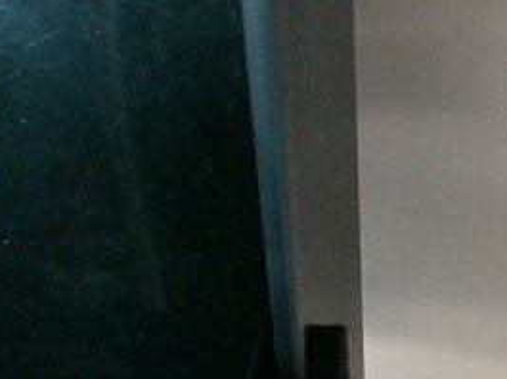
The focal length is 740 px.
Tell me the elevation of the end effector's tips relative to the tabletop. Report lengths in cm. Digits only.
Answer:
16.8
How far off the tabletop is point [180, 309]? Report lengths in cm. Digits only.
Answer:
12.6
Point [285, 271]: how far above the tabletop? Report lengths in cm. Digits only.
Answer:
18.8
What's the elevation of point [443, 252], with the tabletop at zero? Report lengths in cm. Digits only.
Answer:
0.0
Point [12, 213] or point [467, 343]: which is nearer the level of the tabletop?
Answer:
point [467, 343]
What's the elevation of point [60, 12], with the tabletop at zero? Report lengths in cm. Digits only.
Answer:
12.3
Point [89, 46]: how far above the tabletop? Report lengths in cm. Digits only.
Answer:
12.2
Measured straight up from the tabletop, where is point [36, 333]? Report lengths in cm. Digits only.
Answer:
14.0
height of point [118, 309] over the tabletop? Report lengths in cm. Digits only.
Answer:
13.2
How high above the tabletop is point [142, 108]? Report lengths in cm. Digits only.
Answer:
12.1
